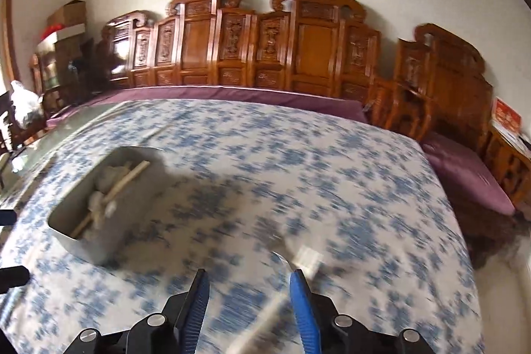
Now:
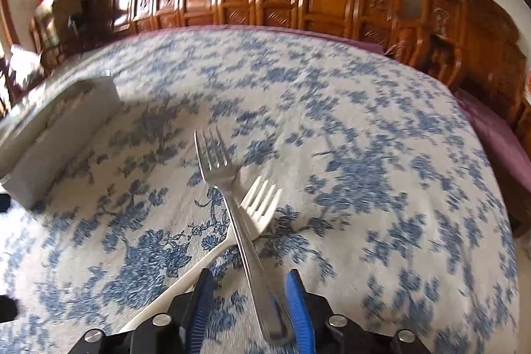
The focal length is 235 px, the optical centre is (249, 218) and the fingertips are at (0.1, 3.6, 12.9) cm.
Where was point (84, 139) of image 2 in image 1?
[143, 208]
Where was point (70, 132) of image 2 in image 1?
[136, 203]
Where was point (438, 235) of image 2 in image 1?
[410, 268]
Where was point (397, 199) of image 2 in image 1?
[382, 249]
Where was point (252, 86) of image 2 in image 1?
[277, 169]
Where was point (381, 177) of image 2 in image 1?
[371, 237]
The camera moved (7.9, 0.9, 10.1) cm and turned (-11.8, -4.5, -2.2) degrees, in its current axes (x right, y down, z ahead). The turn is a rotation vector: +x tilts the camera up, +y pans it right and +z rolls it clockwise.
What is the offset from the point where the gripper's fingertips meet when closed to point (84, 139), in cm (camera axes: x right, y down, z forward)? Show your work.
Match in image 1: (143, 208)
Lens distortion: too large to triangulate
Estimated depth ~ 22.8 cm
Right of the camera ~ -20.7 cm
Down from the camera ~ -10.0 cm
From the fingertips = (right, down, depth) - fingertips = (-20.7, -10.0, 22.8) - (0.1, 3.6, 12.9) = (-20.8, -13.6, 9.9) cm
Between the fingers? no
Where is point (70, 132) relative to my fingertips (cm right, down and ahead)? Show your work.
Match in image 1: (136, 203)
Lens distortion: too large to triangulate
Estimated depth ~ 20.2 cm
Right of the camera ~ -21.2 cm
Down from the camera ~ -10.1 cm
From the fingertips = (right, down, depth) - fingertips = (-21.2, -10.1, 20.2) - (0.1, 3.6, 12.9) = (-21.3, -13.7, 7.3) cm
Between the fingers? no
